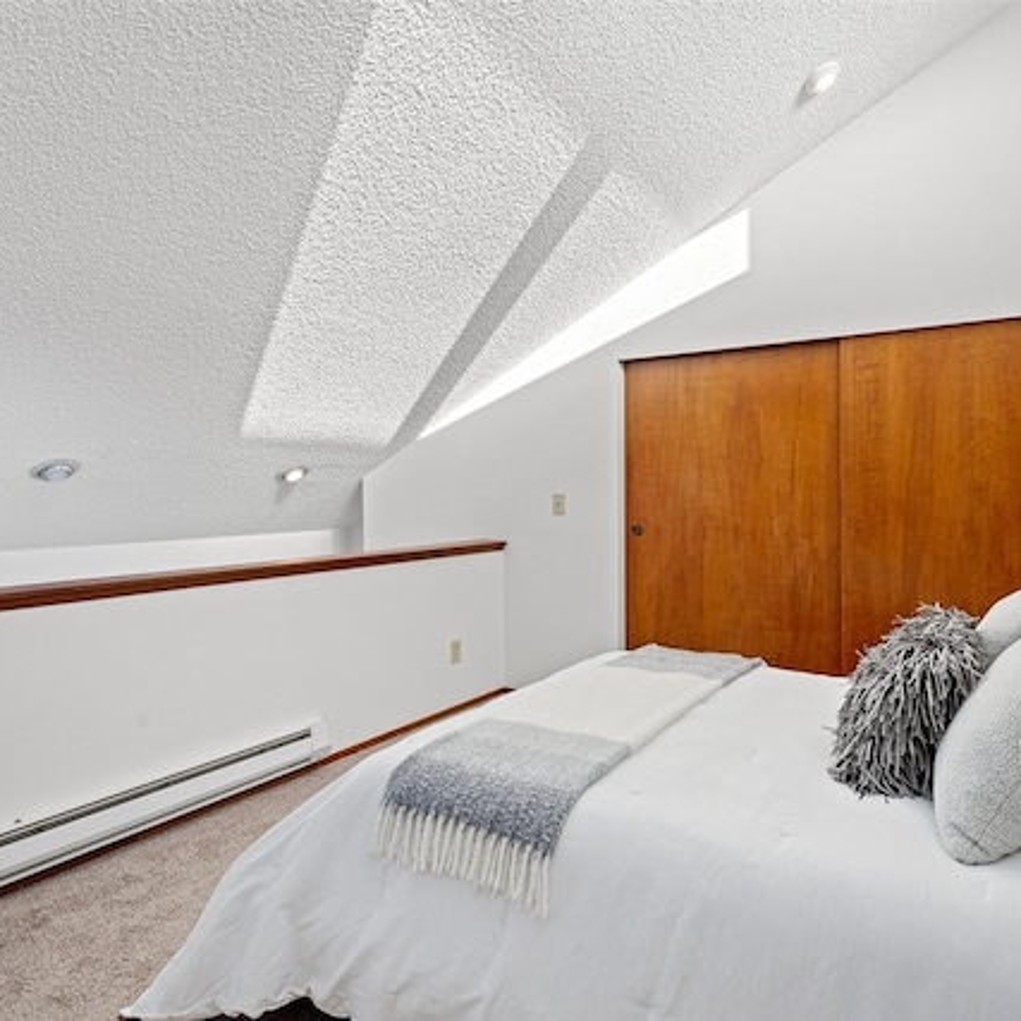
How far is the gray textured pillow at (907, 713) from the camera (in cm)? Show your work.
Edges: (945, 605), (860, 795)
True size ≈ 37.6 cm
Size in the image = √((945 − 860)² + (795 − 605)²) = 208 px
Focal length ≈ 750 px
Distance = focal length × true size ÷ size in the image = 750 × 37.6 ÷ 208 = 135.6 cm
